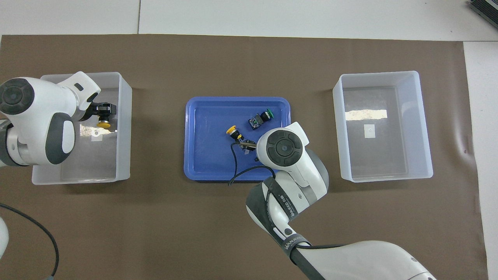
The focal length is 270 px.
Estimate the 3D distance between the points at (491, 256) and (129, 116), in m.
1.237
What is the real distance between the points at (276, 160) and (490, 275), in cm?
85.3
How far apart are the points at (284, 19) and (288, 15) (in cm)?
2.3
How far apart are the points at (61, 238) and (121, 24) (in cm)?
73.0
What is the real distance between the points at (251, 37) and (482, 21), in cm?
81.9
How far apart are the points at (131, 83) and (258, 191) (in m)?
0.611
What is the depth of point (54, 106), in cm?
54.9
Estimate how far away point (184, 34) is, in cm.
92.9
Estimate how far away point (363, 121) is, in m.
0.892
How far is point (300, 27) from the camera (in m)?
0.941
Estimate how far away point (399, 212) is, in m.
0.855
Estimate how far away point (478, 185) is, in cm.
86.0
